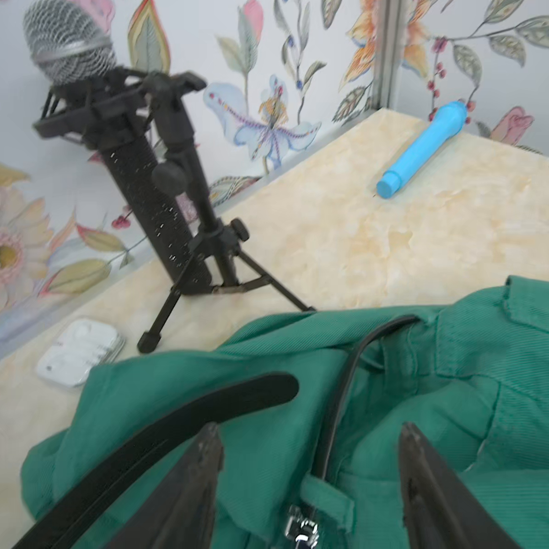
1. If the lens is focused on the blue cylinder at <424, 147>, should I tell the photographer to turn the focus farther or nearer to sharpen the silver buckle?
nearer
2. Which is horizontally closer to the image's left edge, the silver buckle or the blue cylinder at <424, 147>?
the silver buckle
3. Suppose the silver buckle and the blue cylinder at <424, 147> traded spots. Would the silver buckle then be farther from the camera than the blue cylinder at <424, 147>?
yes
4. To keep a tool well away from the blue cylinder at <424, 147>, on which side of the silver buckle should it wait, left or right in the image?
left
